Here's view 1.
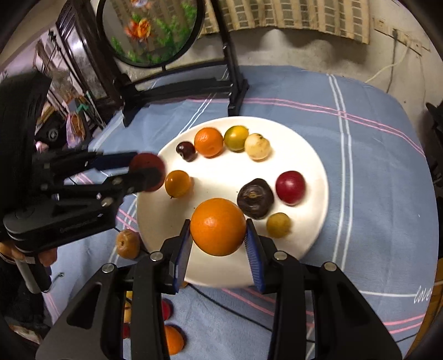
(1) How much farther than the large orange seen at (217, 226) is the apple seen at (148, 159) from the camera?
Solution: 6.2 centimeters
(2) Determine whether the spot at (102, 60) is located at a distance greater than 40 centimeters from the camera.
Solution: Yes
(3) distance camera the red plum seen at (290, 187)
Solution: 17.7 centimeters
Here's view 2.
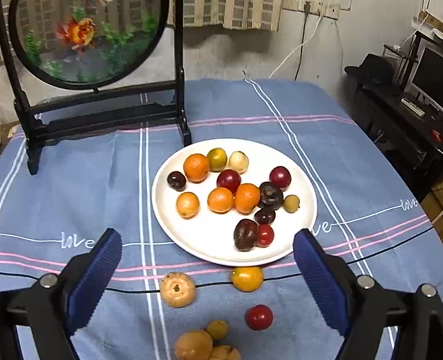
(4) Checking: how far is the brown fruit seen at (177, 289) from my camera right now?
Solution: 27.7 centimeters
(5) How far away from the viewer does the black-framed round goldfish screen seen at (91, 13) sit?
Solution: 30.6 centimeters
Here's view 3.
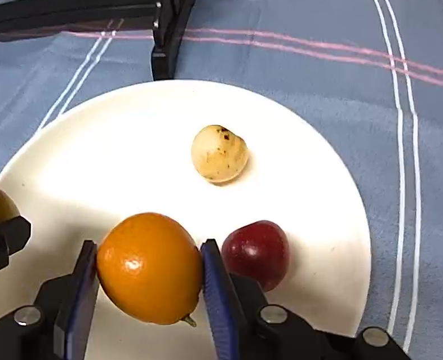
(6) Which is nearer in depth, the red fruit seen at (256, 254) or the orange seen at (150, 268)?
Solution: The orange
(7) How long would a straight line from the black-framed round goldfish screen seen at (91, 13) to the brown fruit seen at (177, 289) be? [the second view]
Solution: 45.0 centimeters
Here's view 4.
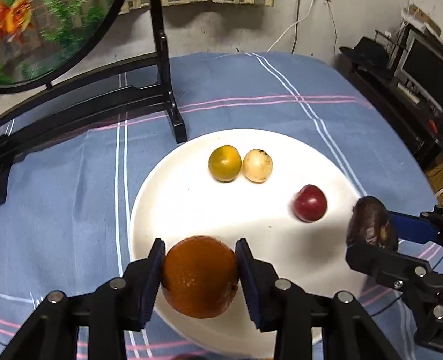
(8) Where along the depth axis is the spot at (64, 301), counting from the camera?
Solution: 5.3 centimeters
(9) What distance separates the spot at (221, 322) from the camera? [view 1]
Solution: 14.4 centimeters
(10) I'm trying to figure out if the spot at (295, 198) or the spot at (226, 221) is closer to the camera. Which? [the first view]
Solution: The spot at (226, 221)
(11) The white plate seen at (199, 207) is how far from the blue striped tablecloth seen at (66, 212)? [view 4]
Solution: 17.2 centimeters
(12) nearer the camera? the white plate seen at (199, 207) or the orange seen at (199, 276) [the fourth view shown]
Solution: The orange
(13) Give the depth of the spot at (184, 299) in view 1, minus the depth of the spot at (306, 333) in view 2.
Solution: -9.2 centimeters
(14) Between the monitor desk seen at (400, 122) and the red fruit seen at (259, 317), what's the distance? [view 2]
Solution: 106.5 centimeters
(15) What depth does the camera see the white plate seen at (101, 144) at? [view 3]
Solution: 25.7 centimeters
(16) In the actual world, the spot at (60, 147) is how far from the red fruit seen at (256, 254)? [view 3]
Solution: 17.0 centimeters
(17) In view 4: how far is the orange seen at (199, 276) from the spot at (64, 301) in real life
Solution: 6.0 centimeters
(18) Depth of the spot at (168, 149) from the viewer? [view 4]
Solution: 29.3 centimeters
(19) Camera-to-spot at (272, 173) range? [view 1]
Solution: 22.9 centimeters
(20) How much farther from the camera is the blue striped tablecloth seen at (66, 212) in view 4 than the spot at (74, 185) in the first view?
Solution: 13.5 centimeters
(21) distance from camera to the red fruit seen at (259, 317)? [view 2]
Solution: 25.9 centimeters
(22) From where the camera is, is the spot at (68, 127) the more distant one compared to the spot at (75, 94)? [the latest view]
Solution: No
